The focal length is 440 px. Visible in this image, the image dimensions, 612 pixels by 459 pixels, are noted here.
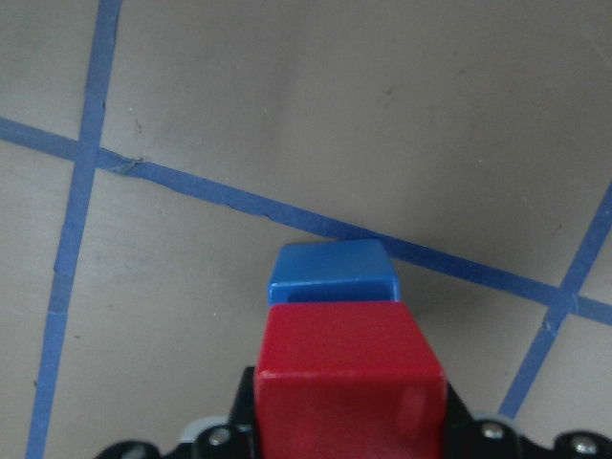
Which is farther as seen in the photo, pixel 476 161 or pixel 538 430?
pixel 538 430

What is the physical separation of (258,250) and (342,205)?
0.045m

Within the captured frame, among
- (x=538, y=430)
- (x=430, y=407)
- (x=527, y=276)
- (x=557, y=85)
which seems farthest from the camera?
(x=538, y=430)

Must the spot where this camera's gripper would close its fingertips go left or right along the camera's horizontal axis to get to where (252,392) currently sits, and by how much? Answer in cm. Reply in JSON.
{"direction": "left", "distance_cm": 2.8}

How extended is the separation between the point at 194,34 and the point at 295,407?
6.06 inches

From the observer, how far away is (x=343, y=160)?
19.9 centimetres

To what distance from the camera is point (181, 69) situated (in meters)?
0.192

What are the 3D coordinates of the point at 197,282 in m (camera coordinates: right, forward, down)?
(-0.054, 0.217, 0.026)

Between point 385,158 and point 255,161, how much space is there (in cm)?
5.8

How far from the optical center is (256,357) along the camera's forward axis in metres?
0.226

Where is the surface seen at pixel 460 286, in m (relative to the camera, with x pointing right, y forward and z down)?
(0.073, 0.213, 0.027)

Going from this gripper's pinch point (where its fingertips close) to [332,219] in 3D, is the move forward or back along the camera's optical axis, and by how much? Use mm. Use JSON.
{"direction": "forward", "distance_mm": 46}

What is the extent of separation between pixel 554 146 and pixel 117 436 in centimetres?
26.4

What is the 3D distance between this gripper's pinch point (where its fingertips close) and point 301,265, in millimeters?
50

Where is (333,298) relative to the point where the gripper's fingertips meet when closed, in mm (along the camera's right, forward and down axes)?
(-2, 4, -32)

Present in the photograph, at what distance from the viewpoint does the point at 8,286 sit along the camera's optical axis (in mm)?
221

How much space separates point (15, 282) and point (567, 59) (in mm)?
274

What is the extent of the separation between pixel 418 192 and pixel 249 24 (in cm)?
10.3

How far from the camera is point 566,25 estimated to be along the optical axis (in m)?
0.182

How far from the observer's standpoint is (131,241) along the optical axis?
212 millimetres

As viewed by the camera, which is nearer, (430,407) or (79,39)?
(430,407)

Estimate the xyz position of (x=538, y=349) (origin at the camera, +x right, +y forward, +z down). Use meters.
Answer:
(0.114, 0.220, 0.059)

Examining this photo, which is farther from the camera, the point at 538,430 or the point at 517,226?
the point at 538,430

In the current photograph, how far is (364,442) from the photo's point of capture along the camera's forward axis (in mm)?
121

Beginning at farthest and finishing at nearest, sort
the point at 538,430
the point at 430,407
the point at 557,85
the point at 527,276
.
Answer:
the point at 538,430
the point at 527,276
the point at 557,85
the point at 430,407

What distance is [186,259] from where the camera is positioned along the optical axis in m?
0.214

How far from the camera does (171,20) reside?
0.613 feet
